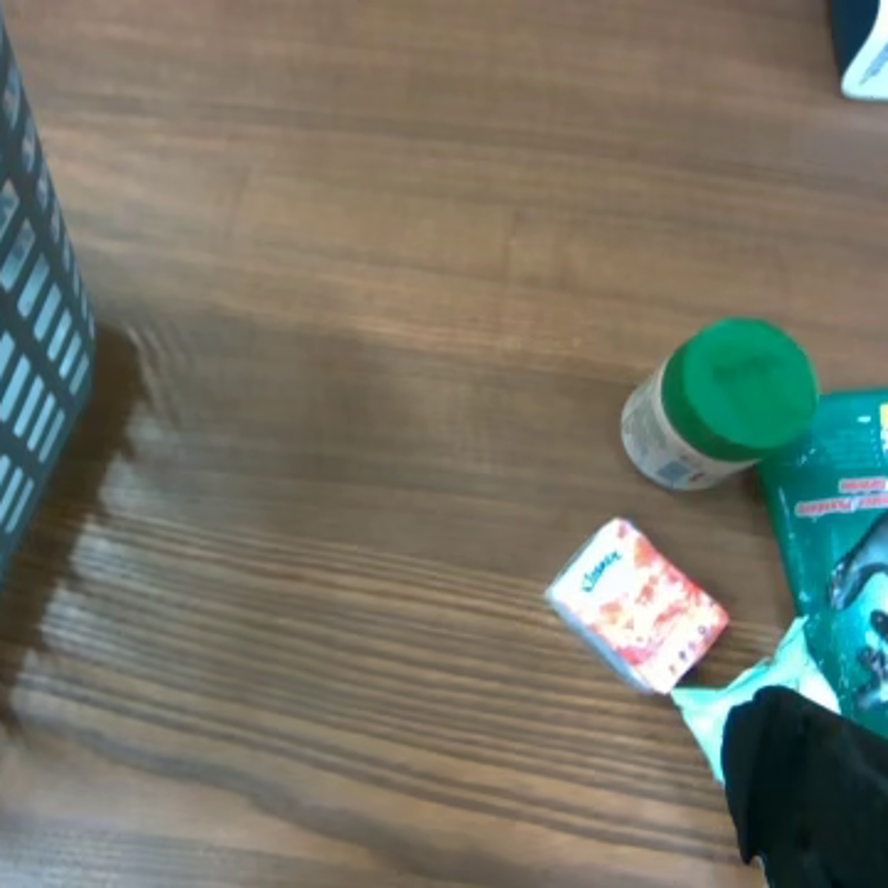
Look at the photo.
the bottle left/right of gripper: right
